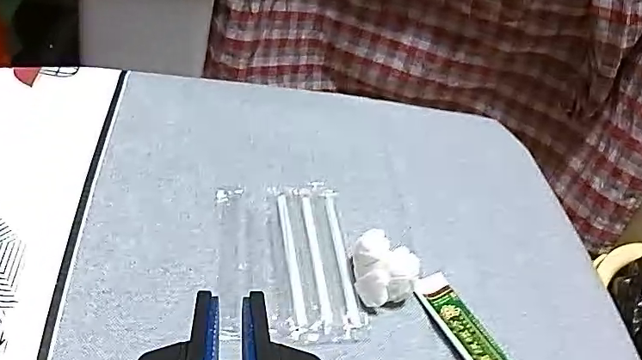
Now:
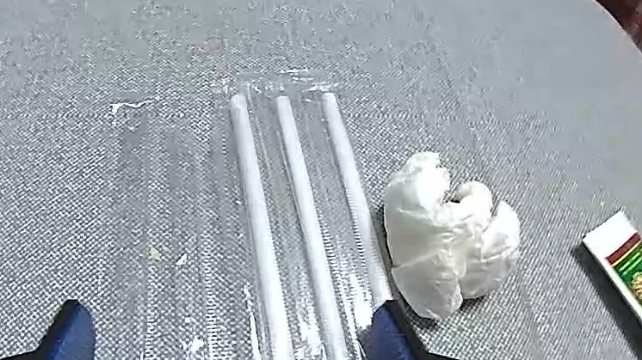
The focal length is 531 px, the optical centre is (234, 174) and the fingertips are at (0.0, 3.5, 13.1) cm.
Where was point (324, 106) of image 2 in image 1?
[327, 204]
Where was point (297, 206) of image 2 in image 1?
[310, 251]
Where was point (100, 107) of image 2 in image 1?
[208, 191]
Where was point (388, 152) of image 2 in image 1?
[359, 230]
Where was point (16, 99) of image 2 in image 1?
[158, 181]
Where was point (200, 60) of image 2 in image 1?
[262, 171]
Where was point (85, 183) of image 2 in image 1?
[203, 229]
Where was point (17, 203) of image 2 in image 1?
[164, 235]
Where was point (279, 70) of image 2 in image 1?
[306, 182]
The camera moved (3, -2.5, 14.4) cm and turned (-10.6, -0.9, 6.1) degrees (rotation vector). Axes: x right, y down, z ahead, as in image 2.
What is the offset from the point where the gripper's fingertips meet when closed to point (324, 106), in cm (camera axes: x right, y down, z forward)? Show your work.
Match in image 1: (327, 204)
Lens distortion: small
With the camera's turn undone = (327, 204) rotated by (10.6, 0.9, -6.1) degrees = (334, 95)
Shift in y = 95 - 106 = -11 px
Pixels from centre = 95 - 174 = -79 px
Depth = (focal length · move down - pixels from centre · move ahead) / shift = (531 · (-2.5) - (-79) · 14.4) / (-11) = (-1327.5 - (-1137.6)) / (-11) = -189.9 / (-11) = 17.3 cm
Right of the camera = (x - centre x) · depth / focal length = (324 - 234) · 17.3 / 531 = 2.9 cm
Down from the camera = (y - centre y) · depth / focal length = (106 - 174) · 17.3 / 531 = -2.2 cm
Offset = (right, down, depth) - fingertips = (2.9, -2.2, 17.3) - (0.0, 3.5, 13.1) = (2.9, -5.7, 4.2) cm
Between the fingers? no
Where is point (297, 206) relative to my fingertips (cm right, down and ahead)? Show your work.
Match in image 1: (310, 251)
Lens distortion: small
With the camera's turn undone = (310, 251) rotated by (10.6, 0.9, -6.1) degrees = (320, 144)
Shift in y = 144 - 206 = -62 px
Pixels from centre = 144 - 174 = -30 px
Depth = (focal length · move down - pixels from centre · move ahead) / shift = (531 · (-2.5) - (-30) · 14.4) / (-62) = (-1327.5 - (-432)) / (-62) = -895.5 / (-62) = 14.4 cm
Right of the camera = (x - centre x) · depth / focal length = (297 - 234) · 14.4 / 531 = 1.7 cm
Down from the camera = (y - centre y) · depth / focal length = (206 - 174) · 14.4 / 531 = 0.9 cm
Offset = (right, down, depth) - fingertips = (1.7, 0.9, 14.4) - (0.0, 3.5, 13.1) = (1.7, -2.6, 1.3) cm
Between the fingers? no
